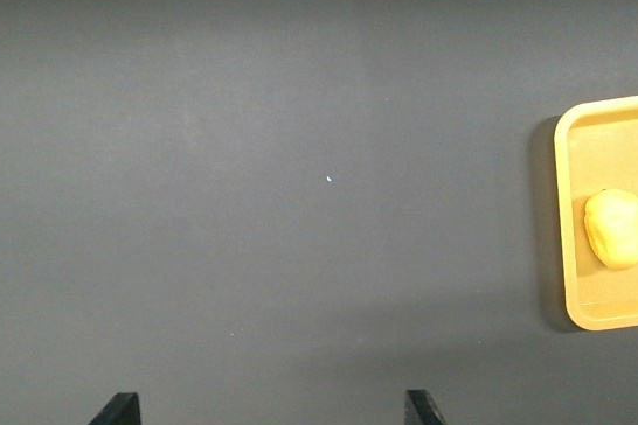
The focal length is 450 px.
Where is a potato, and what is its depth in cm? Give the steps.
Location: (617, 227)
Endpoints: (605, 191), (630, 266)
Apparent span = sqrt((630 - 605)**2 + (266 - 191)**2) = 79 px
Real span ~ 9.0 cm
Depth = focal length * real span / apparent span = 450 * 9.0 / 79 = 51.3 cm
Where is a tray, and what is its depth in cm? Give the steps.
Location: (615, 143)
Endpoints: (614, 99), (614, 327)
Apparent span = 327 - 99 = 228 px
Real span ~ 26.4 cm
Depth = focal length * real span / apparent span = 450 * 26.4 / 228 = 52.1 cm
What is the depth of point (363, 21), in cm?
52.3
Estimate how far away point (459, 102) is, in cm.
53.2
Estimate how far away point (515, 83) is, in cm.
52.8
